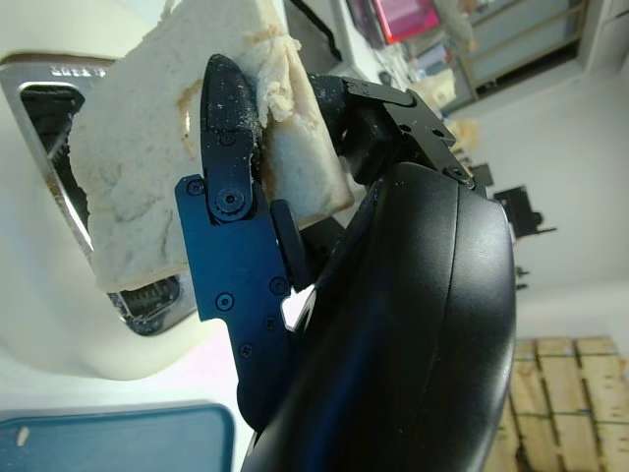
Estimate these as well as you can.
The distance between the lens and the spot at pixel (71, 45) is 6.1 inches.
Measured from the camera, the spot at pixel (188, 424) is 12.0 inches away.
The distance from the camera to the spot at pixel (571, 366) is 112.0 inches.
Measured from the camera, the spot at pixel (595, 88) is 151.0 inches away.
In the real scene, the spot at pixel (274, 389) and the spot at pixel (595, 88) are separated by 227.7 inches, point to point.
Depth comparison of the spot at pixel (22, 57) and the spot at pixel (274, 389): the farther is the spot at pixel (22, 57).
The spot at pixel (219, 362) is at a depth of 13.8 inches.
